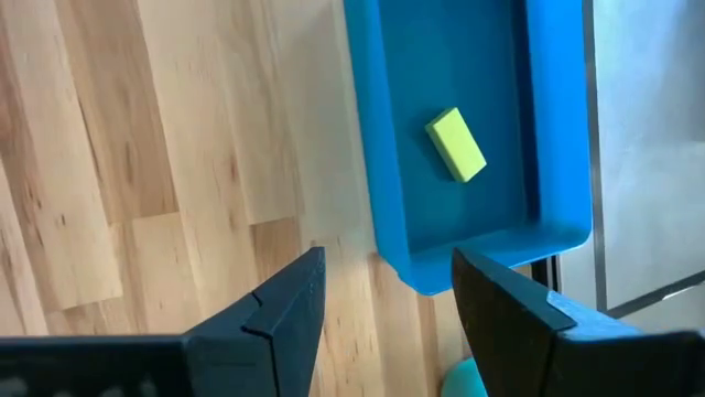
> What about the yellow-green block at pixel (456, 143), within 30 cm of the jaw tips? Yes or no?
yes
